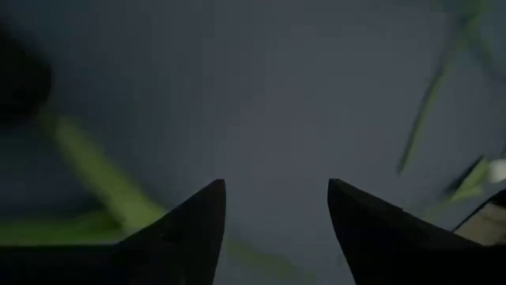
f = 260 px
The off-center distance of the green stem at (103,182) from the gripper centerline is 9.5 centimetres to the left.
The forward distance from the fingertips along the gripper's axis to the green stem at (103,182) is 3.0 centimetres.
